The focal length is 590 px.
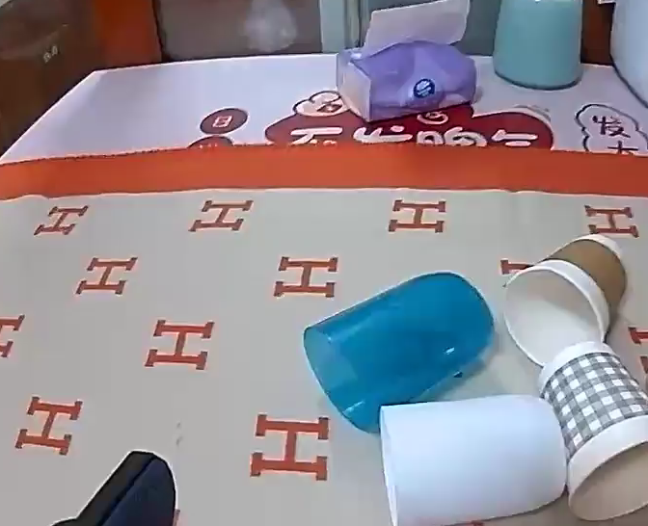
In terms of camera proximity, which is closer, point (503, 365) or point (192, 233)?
point (503, 365)

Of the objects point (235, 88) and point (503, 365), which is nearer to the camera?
point (503, 365)

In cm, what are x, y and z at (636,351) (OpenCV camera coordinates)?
(21.5, 6.0, 36.6)

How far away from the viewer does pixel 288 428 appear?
1.154 feet

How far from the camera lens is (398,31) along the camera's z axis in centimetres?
59.1

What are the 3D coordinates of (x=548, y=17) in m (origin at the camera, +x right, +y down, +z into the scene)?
(0.252, -0.292, 0.616)

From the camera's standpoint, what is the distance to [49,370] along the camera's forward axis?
401 mm

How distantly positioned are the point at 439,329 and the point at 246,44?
0.651 meters

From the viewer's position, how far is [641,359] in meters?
0.359

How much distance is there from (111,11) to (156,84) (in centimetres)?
15.9

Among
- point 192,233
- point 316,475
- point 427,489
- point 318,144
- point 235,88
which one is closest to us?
point 427,489

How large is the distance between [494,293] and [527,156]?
0.674 feet

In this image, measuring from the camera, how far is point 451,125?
0.615 meters

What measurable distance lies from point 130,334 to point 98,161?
0.921 ft

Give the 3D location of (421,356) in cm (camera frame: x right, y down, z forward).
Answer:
(5.5, 5.3, 33.1)

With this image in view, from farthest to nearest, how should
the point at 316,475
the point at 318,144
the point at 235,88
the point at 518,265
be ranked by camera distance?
the point at 235,88, the point at 318,144, the point at 518,265, the point at 316,475

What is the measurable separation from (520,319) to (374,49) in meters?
0.367

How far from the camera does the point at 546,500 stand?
275 mm

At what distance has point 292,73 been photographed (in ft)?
2.475

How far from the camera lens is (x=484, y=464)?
0.880ft

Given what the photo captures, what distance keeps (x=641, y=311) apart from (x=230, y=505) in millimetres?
316

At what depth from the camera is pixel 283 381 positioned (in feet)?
1.242

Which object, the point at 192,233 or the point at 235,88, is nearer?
the point at 192,233
